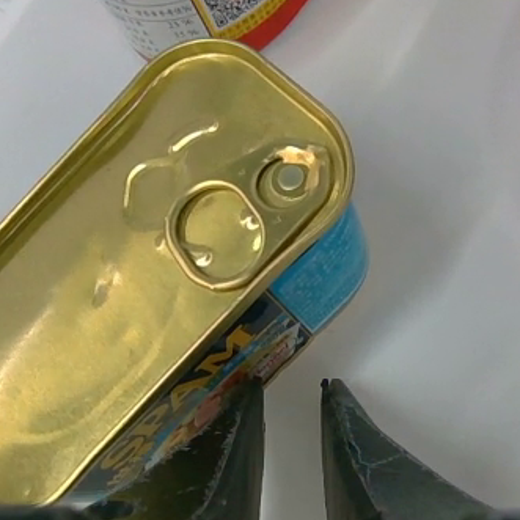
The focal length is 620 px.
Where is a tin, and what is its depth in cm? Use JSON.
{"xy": [181, 253], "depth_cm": 11.4}
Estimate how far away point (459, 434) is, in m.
0.143
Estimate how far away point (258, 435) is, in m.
0.121
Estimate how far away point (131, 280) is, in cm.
11.7
